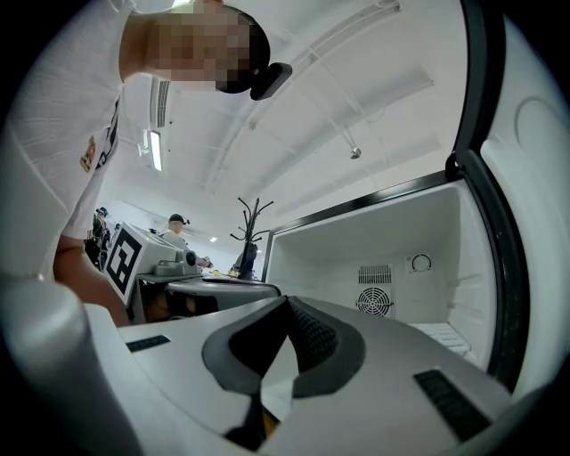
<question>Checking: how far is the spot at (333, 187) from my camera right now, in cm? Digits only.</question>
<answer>401.6</answer>
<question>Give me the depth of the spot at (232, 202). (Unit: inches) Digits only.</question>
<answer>210.1</answer>
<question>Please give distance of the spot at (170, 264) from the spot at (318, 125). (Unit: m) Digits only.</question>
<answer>3.354</answer>
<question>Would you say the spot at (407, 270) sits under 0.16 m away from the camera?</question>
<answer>no</answer>
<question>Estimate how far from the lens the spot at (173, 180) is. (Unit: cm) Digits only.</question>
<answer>392.5</answer>
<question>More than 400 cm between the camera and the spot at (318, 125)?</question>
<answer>no</answer>
